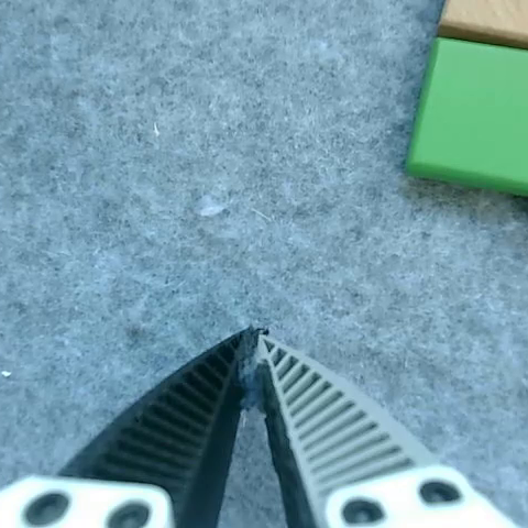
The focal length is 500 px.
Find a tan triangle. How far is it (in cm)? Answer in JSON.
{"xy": [524, 24], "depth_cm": 12.3}
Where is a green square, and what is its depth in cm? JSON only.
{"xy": [495, 101], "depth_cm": 12.2}
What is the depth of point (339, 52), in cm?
13.7
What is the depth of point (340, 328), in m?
0.13
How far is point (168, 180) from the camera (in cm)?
14.0
